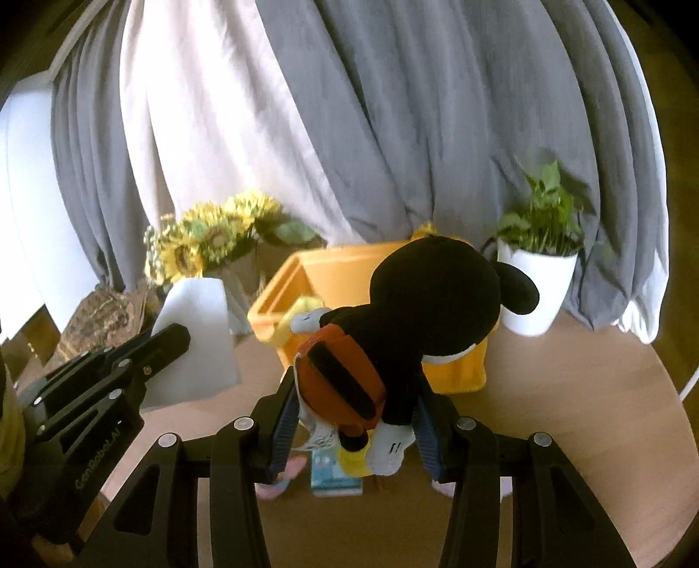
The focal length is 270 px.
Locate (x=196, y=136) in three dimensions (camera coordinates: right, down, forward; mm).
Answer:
(-332, -348, 419)

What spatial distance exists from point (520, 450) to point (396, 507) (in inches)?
9.01

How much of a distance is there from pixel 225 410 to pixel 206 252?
0.242 meters

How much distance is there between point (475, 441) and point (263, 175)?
0.546 metres

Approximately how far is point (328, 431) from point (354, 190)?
1.542ft

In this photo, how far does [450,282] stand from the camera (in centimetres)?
9.7

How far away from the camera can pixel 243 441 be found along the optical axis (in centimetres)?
6.4

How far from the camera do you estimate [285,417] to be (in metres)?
0.082

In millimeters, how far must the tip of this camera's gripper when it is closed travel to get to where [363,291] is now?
329

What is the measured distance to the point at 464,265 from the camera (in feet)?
0.320

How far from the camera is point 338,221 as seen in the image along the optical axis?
22.28 inches

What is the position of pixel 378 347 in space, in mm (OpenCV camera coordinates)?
(9, 17, 96)

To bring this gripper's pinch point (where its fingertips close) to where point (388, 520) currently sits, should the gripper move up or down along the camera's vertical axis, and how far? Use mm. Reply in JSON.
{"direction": "down", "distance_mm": 187}

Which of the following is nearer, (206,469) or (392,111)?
(206,469)

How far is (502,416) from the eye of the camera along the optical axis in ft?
0.920

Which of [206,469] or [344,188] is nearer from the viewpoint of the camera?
[206,469]

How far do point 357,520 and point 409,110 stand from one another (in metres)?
0.581

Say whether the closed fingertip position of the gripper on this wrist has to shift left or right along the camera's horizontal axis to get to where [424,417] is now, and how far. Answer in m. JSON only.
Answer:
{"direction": "right", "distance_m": 0.023}

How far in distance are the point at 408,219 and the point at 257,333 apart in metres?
0.354

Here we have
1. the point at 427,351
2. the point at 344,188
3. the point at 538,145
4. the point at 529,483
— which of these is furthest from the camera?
the point at 344,188

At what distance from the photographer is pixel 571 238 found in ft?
0.977

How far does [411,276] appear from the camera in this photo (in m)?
0.106

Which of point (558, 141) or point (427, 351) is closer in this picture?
point (427, 351)

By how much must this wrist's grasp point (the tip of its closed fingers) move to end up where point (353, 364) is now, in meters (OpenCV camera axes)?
(-0.001, -0.014, -0.036)

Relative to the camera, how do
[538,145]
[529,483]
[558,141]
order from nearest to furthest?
[529,483] → [558,141] → [538,145]

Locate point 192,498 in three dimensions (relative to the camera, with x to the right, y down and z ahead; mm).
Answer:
(-47, 58, 52)

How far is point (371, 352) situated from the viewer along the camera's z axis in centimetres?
9.5
